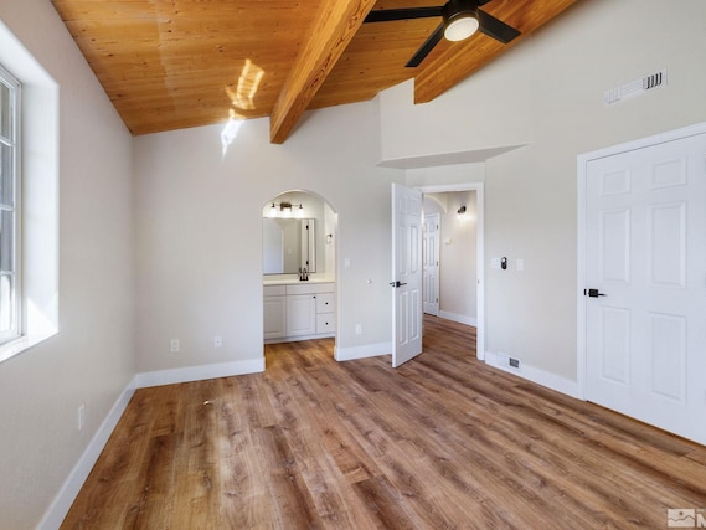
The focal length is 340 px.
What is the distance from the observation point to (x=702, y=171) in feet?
7.45

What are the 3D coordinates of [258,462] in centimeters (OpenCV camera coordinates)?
(-59, 122, 210)

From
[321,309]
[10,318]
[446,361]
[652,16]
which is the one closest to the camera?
[10,318]

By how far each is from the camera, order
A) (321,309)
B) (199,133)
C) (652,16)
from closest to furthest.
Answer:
(652,16) < (199,133) < (321,309)

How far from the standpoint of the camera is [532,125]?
332 cm

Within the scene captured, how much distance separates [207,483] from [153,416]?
1089 millimetres

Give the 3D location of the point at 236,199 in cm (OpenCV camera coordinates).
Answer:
(-122, -69, 352)

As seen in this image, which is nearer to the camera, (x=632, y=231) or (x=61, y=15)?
(x=61, y=15)

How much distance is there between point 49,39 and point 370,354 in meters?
3.76

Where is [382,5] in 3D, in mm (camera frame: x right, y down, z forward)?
(227, -2015, 2653)

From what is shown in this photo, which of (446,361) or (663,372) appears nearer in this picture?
(663,372)

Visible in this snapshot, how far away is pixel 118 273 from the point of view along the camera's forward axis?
108 inches

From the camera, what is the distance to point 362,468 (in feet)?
6.70

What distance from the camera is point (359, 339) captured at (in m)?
4.14

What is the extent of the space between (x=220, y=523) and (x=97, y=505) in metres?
0.68

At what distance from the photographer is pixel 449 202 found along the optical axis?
665 centimetres

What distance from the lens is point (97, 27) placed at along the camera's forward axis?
1.81 meters

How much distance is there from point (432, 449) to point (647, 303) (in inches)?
76.7

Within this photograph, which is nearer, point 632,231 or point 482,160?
point 632,231

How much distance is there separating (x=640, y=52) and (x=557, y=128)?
716mm

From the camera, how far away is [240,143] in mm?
3516

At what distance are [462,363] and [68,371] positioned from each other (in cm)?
357

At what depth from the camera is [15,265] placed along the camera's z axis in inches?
61.3
